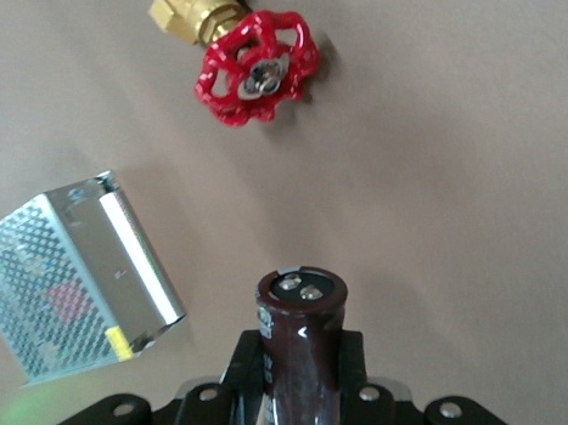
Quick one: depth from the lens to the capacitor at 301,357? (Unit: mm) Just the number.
147
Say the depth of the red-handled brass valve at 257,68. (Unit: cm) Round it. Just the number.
17
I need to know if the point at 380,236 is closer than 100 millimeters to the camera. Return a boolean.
False
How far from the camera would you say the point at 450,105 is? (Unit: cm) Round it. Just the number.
18
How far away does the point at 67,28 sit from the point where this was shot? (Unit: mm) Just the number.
261
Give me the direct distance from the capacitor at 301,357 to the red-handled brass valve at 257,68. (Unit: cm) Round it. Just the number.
10
